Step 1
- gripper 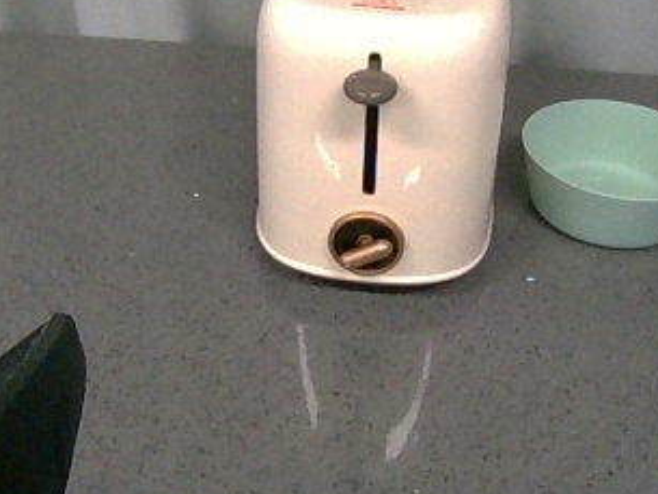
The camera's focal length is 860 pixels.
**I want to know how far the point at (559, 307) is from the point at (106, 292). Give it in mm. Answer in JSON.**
{"estimate_mm": 248}

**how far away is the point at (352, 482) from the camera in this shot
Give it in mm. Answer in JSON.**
{"estimate_mm": 379}

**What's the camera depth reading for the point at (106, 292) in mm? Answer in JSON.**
{"estimate_mm": 477}

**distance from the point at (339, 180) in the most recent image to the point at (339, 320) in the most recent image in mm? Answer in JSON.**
{"estimate_mm": 79}

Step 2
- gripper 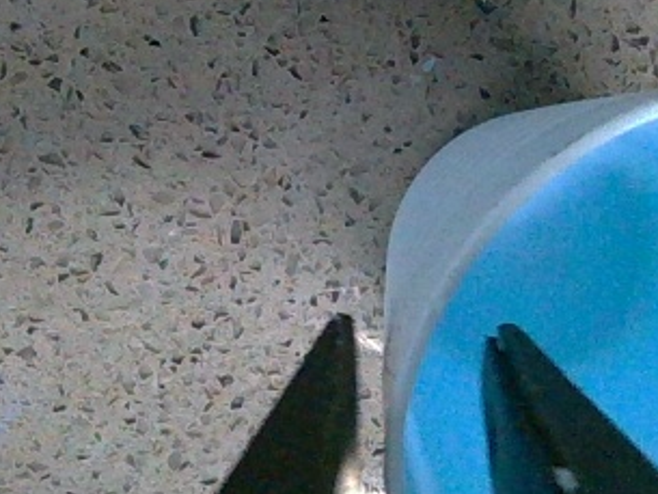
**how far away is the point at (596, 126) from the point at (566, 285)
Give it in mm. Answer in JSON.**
{"estimate_mm": 91}

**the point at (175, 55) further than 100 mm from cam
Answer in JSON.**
{"estimate": true}

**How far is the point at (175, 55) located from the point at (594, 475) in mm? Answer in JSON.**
{"estimate_mm": 107}

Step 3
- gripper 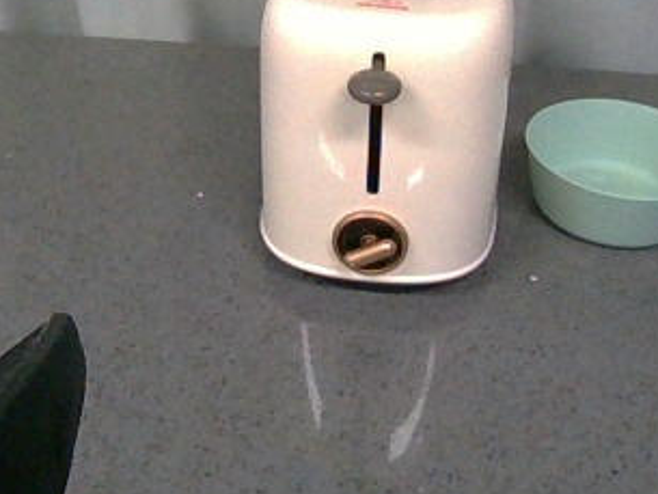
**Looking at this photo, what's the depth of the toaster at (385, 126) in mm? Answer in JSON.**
{"estimate_mm": 403}

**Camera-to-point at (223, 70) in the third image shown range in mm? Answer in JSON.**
{"estimate_mm": 714}

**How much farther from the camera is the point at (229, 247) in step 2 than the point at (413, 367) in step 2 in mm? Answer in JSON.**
{"estimate_mm": 80}

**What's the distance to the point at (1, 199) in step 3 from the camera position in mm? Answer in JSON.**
{"estimate_mm": 551}

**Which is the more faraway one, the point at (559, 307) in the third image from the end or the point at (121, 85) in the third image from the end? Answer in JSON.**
{"estimate": "point at (121, 85) in the third image from the end"}

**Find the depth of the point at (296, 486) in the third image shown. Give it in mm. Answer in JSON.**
{"estimate_mm": 378}

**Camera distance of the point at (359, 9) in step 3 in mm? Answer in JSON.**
{"estimate_mm": 392}

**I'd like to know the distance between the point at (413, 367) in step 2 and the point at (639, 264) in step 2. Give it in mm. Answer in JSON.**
{"estimate_mm": 100}

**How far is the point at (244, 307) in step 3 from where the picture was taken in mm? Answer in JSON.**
{"estimate_mm": 469}

